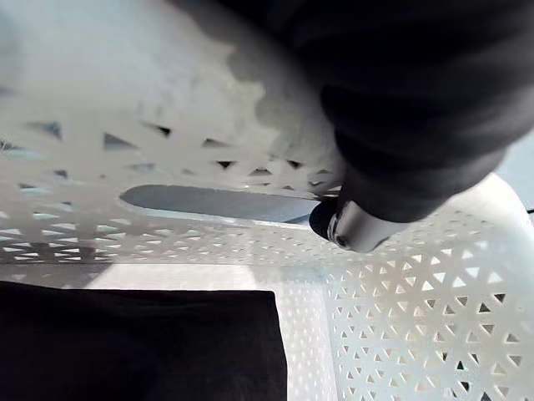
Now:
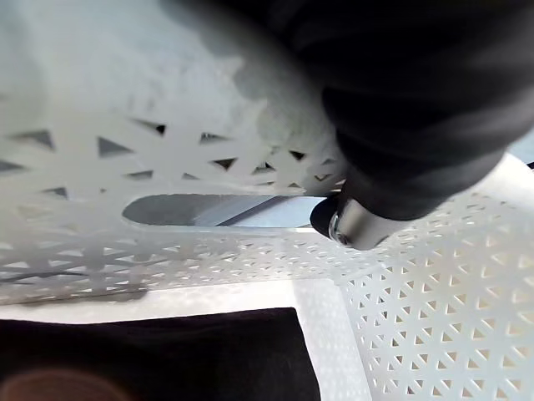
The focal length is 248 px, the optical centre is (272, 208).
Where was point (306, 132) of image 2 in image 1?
moved
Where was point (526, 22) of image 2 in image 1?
on the gripper
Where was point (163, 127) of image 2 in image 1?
on the gripper
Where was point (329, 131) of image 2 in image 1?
on the gripper
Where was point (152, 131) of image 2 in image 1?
on the gripper
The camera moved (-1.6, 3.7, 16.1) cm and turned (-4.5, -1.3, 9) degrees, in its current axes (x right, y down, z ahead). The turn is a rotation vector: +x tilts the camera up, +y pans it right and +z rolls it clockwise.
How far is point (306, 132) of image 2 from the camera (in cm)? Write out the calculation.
Same point in image 1: it moved, so can't triangulate
Estimated depth ≈ 6.2 cm
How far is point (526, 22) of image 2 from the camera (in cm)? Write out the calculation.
Same point in image 1: it moves with the camera, so can't triangulate
Estimated depth ≈ 3.4 cm
